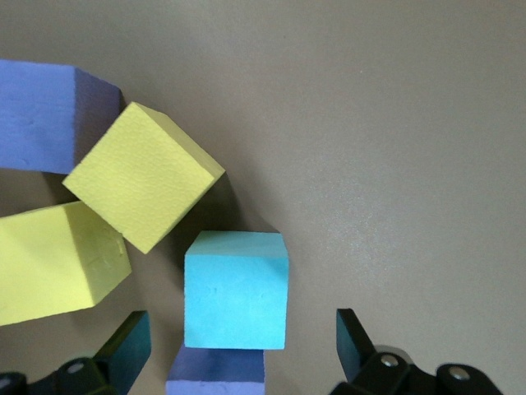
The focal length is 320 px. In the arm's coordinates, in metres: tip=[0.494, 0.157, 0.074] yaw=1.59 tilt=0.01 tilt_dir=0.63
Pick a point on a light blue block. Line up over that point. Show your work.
Light blue block: pixel (236, 271)
Going straight down, the gripper lands at: (245, 295)
Error right in the picture: about -0.005 m
Error up in the picture: about 0.015 m
Picture right, in the arm's axes = (cos(yaw), sin(yaw)) = (cos(1.59), sin(1.59)) = (-0.019, 1.000)
Picture up, in the arm's axes = (-sin(yaw), cos(yaw)) = (-1.000, -0.019)
Move = error right * picture right + error up * picture up = -0.005 * (-0.019, 1.000) + 0.015 * (-1.000, -0.019) = (-0.015, -0.005) m
New position = tip + move = (0.494, 0.157) + (-0.015, -0.005) = (0.479, 0.152) m
Length of the move = sqrt((-0.015)^2 + (-0.005)^2) = 0.016 m
Already lined up (within 0.02 m)? 0.016 < 0.02, so yes
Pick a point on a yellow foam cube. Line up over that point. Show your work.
Yellow foam cube: pixel (64, 258)
Going straight down, the gripper lands at: (245, 295)
Error right in the picture: about -0.105 m
Error up in the picture: about 0.024 m
Picture right, in the arm's axes = (cos(yaw), sin(yaw)) = (cos(1.59), sin(1.59)) = (-0.019, 1.000)
Picture up, in the arm's axes = (-sin(yaw), cos(yaw)) = (-1.000, -0.019)
Move = error right * picture right + error up * picture up = -0.105 * (-0.019, 1.000) + 0.024 * (-1.000, -0.019) = (-0.022, -0.105) m
New position = tip + move = (0.494, 0.157) + (-0.022, -0.105) = (0.472, 0.052) m
Length of the move = sqrt((-0.022)^2 + (-0.105)^2) = 0.107 m
Already lined up (within 0.02 m)? 0.107 >= 0.02, so no
